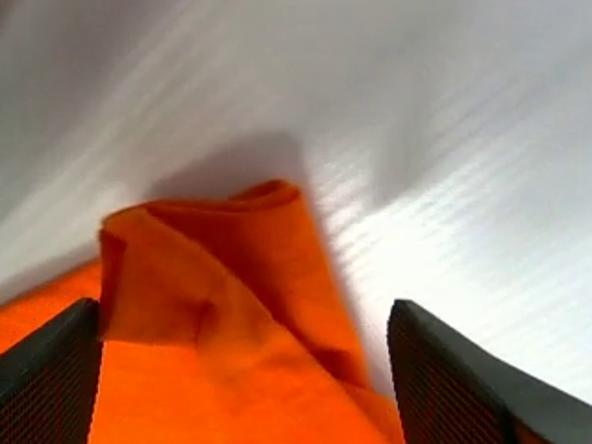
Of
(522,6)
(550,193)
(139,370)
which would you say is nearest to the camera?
(522,6)

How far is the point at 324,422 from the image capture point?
0.173 metres

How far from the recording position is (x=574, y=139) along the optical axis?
0.526ft

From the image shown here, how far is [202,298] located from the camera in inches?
5.97

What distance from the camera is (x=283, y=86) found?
0.155 meters

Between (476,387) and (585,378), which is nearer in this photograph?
(476,387)

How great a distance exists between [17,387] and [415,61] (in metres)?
0.100

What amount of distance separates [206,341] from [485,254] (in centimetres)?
6.9

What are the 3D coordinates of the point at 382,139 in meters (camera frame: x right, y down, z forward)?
(0.019, -0.018, 0.161)

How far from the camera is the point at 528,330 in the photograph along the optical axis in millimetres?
185

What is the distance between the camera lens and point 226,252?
0.161 m

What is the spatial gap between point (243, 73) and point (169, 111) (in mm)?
19

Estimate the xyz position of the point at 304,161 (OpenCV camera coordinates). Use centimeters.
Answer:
(0.2, -1.3, 16.3)

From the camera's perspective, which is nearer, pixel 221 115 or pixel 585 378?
pixel 221 115

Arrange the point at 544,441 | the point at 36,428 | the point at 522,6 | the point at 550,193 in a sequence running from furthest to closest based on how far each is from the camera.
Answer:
the point at 550,193 → the point at 522,6 → the point at 36,428 → the point at 544,441

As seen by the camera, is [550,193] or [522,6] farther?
[550,193]

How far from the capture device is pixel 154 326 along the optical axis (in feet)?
0.491

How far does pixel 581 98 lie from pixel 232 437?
10.9cm

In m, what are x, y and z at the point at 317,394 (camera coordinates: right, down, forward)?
(0.005, 0.041, 0.170)

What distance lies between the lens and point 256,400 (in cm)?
16.7

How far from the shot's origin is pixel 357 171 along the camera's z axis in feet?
0.539

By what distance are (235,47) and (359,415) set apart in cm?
9.1
